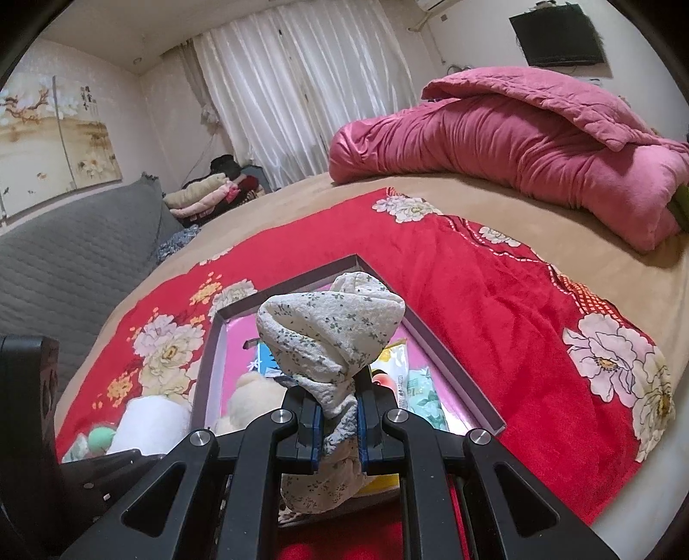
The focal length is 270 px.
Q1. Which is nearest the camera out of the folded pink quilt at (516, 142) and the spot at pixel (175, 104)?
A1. folded pink quilt at (516, 142)

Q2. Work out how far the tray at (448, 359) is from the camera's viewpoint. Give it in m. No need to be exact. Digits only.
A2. 0.19

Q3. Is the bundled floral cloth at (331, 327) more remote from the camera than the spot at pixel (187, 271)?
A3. no

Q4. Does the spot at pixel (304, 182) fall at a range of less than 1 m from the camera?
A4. no

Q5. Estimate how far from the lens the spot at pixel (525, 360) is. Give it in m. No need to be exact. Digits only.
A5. 0.17

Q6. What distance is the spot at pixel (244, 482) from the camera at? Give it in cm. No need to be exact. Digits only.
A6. 5

